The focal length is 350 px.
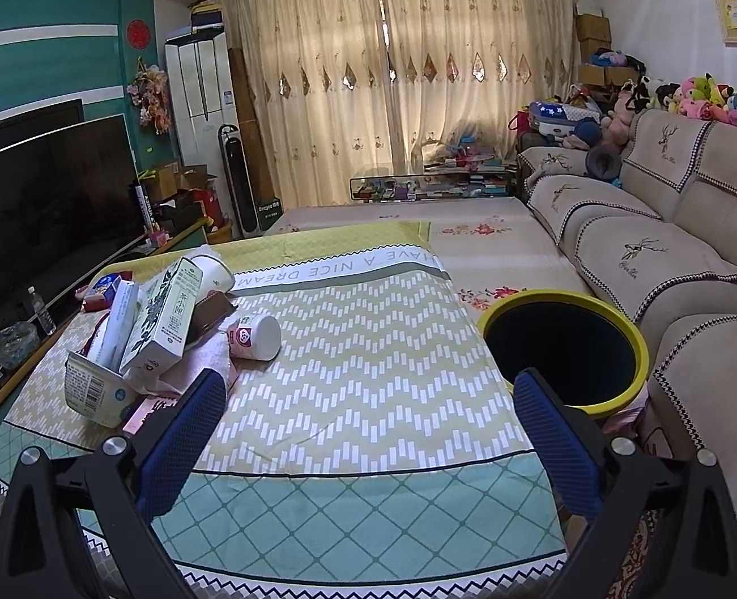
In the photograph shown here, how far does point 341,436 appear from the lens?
0.26m

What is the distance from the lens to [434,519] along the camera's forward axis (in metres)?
0.19

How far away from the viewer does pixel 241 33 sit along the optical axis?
2.27m

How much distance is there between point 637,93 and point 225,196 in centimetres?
314.6

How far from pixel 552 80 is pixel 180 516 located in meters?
3.23

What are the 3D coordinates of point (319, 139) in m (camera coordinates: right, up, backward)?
(-0.425, 1.384, -2.777)

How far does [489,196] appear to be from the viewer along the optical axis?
242.7cm

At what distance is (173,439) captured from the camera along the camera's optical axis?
74 mm

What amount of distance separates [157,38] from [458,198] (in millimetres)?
2862

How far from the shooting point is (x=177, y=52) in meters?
1.91

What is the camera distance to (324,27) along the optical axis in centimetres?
223.7

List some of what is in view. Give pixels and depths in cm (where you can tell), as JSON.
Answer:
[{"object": "small white cup", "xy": [255, 336], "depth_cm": 31.0}, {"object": "yellow-rimmed bin", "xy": [565, 352], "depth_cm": 47.5}, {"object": "beige sofa", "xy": [682, 273]}]

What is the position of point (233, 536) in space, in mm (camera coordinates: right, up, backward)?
(-91, -162, -184)

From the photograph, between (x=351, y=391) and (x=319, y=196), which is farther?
(x=319, y=196)

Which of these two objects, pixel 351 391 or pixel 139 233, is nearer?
pixel 351 391

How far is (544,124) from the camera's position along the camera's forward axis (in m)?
1.90

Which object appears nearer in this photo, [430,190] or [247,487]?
[247,487]

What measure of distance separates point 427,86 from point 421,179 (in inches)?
32.25
